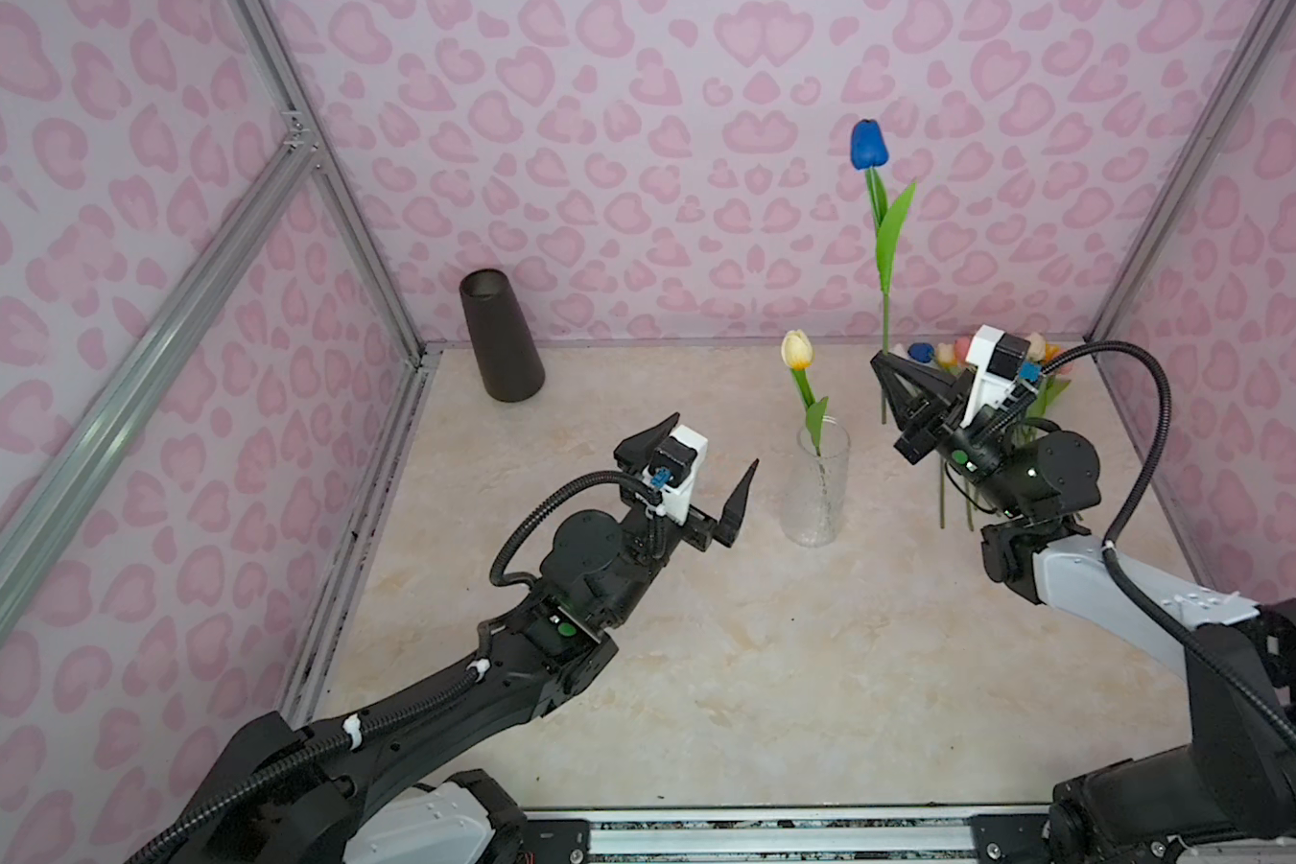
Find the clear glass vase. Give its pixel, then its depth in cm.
(815, 493), 89.7 cm
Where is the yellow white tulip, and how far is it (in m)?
(797, 350), 0.798 m
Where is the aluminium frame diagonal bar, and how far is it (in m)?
(22, 538), 0.549 m
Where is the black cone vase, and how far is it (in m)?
(511, 369), 1.116 m
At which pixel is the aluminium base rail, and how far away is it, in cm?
(538, 856), 75.1 cm
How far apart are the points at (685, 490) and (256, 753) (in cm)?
34.2
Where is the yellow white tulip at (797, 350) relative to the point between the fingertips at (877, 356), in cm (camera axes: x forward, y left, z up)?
6.7, 7.4, 1.1
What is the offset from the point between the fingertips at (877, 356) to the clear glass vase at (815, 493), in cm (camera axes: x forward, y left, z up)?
16.6, 4.0, -16.0
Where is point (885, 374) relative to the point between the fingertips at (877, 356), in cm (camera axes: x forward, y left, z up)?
-0.2, -0.8, -1.9
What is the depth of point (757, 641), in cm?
90.2
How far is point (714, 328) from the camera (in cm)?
123.8
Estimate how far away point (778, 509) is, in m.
1.022
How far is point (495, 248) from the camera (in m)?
1.111
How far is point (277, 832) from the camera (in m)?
0.407
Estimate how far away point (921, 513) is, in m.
1.017
